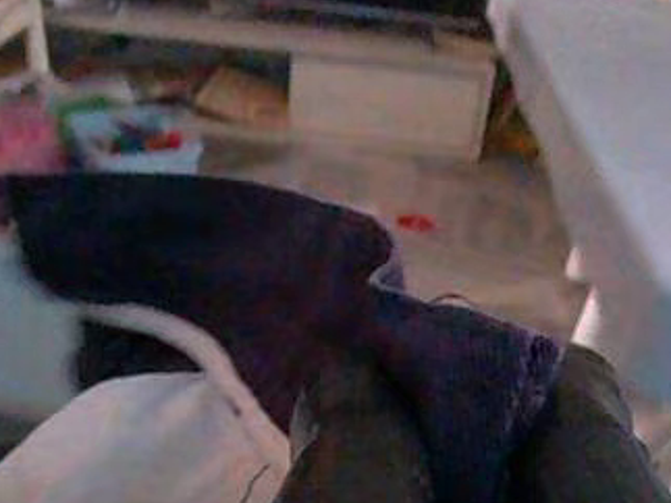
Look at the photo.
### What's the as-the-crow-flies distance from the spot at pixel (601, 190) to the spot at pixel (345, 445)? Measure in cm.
34.4 cm

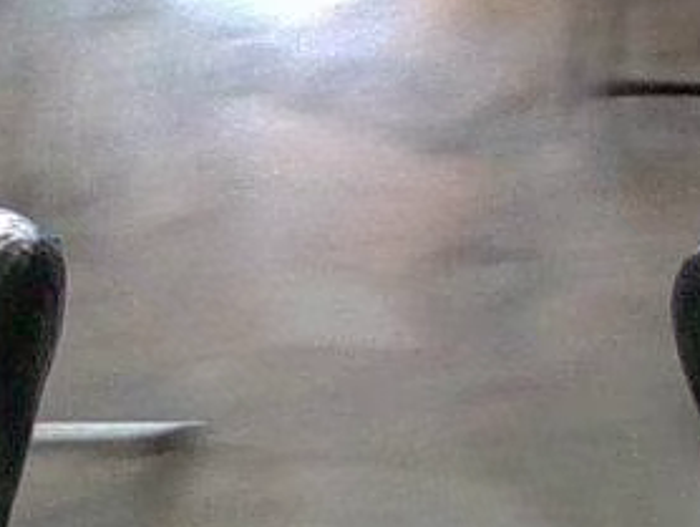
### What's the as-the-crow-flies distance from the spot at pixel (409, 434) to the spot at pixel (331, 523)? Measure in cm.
10.9 cm

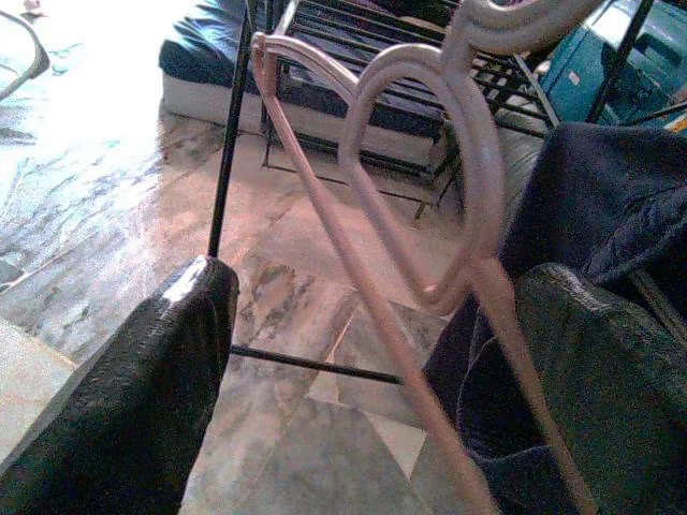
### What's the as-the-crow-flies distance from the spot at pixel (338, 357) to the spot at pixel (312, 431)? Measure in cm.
16.5 cm

